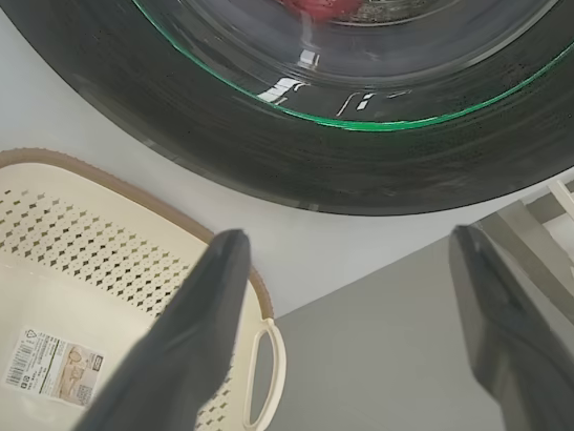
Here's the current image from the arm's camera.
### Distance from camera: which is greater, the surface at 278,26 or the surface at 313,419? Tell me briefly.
Farther: the surface at 313,419

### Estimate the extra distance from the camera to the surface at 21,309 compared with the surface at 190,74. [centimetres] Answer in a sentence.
My estimate is 15 centimeters.

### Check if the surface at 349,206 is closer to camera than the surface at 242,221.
Yes.

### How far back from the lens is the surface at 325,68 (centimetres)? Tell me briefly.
Close to 38 centimeters.

